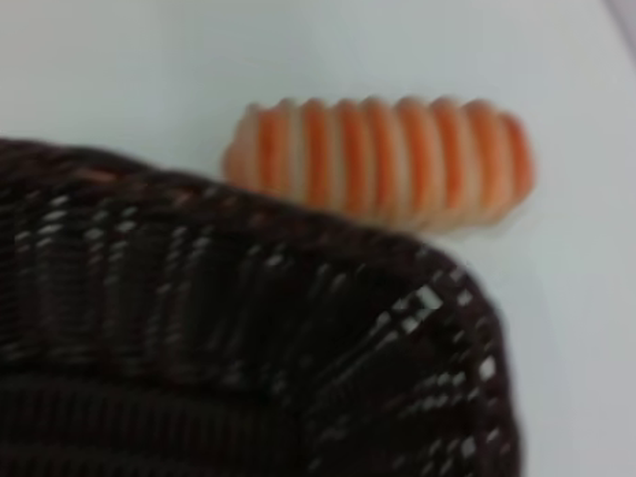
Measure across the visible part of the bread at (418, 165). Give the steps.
True size ≈ 14.4 cm
Endpoints: (223, 165), (532, 165)
Size in pixels = 532 - 223 = 309 px
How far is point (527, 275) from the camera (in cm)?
40.2
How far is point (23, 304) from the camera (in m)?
0.30
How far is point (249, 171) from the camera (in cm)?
33.7
